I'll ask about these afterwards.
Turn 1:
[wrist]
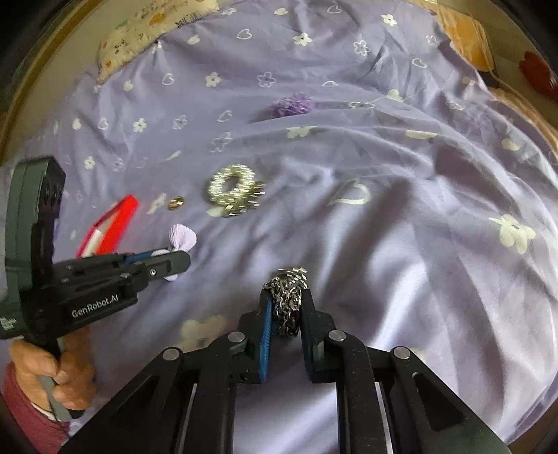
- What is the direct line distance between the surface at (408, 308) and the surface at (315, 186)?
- 130 mm
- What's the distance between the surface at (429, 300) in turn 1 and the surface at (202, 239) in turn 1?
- 193 mm
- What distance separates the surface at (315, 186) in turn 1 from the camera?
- 189 mm
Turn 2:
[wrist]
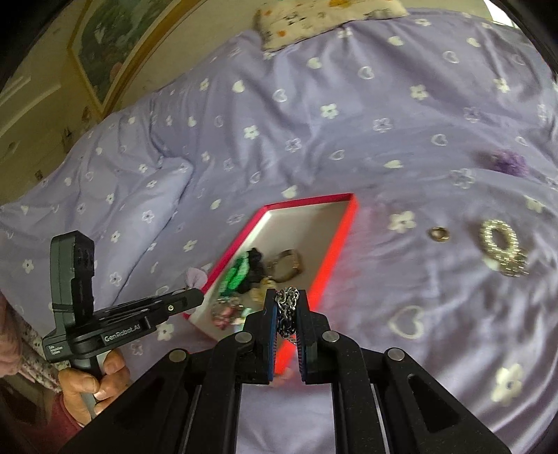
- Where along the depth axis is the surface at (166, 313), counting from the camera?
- 164 mm
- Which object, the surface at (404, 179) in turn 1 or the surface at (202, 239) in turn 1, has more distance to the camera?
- the surface at (202, 239) in turn 1
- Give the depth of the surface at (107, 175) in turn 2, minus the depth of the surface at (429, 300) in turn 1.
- 545 mm
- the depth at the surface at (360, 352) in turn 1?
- 67 mm
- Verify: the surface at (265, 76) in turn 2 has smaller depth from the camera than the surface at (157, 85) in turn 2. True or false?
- true
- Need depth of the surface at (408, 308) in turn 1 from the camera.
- 100 mm
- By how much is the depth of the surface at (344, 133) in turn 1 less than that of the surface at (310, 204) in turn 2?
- 183 mm
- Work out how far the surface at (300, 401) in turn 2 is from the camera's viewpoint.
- 150 mm
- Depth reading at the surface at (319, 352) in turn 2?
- 72 mm
